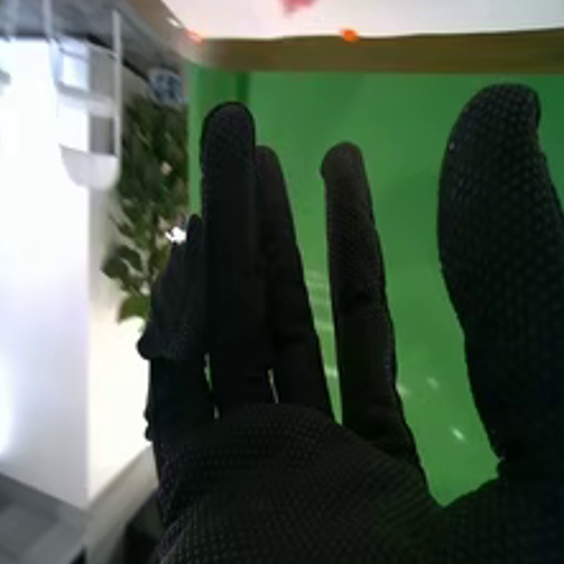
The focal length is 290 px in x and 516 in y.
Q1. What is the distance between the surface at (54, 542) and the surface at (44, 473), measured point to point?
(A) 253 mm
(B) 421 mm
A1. B

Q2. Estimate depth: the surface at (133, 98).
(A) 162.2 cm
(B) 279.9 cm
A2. B

